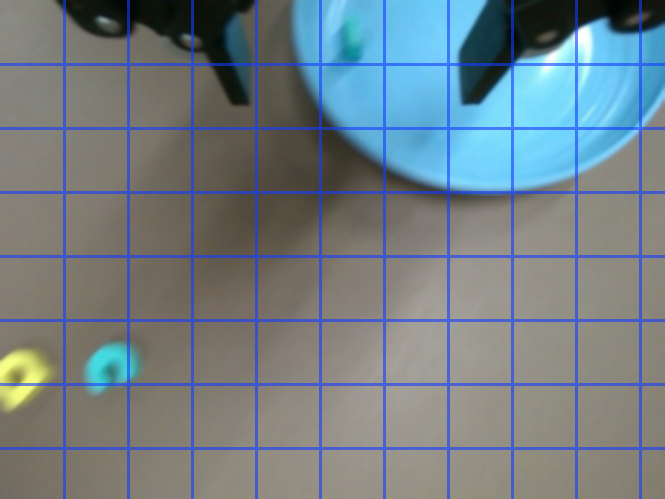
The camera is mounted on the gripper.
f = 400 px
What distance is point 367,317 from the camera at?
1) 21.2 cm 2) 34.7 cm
1

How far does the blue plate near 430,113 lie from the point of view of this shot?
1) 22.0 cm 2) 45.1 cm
1

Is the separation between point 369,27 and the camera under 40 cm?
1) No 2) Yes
2

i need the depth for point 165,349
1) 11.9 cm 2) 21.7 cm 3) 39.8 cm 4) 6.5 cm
2

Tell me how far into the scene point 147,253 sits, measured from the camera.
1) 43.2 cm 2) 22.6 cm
2

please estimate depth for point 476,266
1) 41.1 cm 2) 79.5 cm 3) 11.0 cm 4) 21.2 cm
4

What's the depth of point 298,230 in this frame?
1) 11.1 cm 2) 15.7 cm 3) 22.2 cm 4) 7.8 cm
3

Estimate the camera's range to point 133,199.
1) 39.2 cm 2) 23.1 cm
2

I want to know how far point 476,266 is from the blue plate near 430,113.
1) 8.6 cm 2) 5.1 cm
1

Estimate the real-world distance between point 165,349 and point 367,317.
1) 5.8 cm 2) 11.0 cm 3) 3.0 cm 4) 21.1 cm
2

